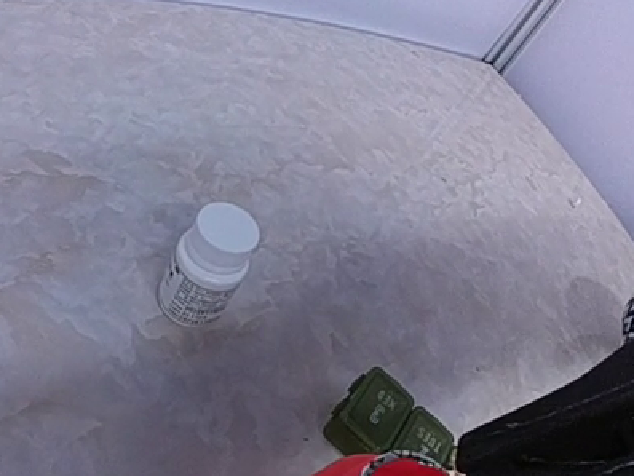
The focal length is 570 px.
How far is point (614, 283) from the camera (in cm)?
51.5
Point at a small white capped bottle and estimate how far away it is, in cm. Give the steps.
Pixel: (208, 264)
Opposite edges: (174, 248), (241, 282)
Apparent size = √((241 − 174)² + (282 − 248)²) = 75 px
Actual size ≈ 3.3 cm
Distance from the camera = focal length × actual size / apparent size = 570 × 3.3 / 75 = 25.1 cm
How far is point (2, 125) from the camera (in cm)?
29.9
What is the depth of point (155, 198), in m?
0.32
